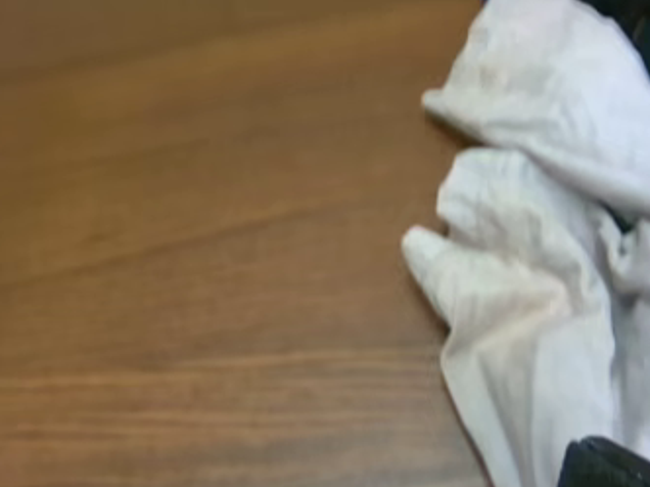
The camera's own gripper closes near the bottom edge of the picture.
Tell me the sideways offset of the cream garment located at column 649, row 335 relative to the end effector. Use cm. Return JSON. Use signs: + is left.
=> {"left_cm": -18.1}
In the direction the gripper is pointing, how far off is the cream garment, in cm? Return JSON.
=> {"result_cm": 18.1}
